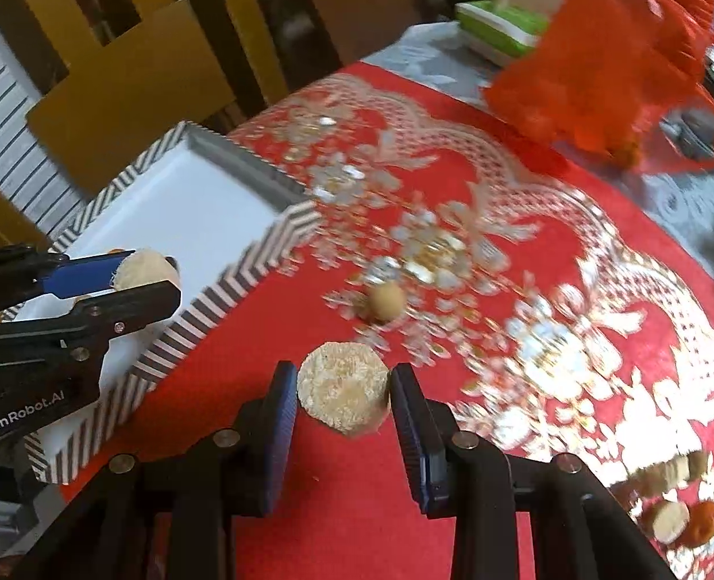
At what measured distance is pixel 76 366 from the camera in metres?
0.08

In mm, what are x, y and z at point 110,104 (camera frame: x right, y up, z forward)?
(-470, 355, 482)

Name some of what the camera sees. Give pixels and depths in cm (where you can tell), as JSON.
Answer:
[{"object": "small brown round fruit", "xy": [385, 301], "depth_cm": 21.4}, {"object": "orange", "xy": [705, 519]}, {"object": "similar beige slice", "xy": [340, 407], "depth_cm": 11.4}]

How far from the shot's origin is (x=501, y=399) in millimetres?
192

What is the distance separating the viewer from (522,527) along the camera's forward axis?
15.2 cm

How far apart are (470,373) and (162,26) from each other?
75.1cm

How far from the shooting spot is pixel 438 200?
10.49 inches

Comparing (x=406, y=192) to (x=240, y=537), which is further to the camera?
(x=406, y=192)

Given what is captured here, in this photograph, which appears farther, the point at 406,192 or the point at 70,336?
the point at 406,192

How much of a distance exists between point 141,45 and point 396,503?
77.8 centimetres

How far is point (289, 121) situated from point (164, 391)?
11.68 inches

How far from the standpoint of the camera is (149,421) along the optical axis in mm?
216

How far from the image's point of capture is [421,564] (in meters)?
0.15

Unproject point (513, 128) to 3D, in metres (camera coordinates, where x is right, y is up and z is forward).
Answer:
(0.153, 0.154, 0.290)

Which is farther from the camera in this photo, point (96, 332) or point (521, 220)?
point (521, 220)

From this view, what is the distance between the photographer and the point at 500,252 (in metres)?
0.24

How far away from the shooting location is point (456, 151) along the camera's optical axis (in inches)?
11.33

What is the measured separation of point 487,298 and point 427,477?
0.559 ft
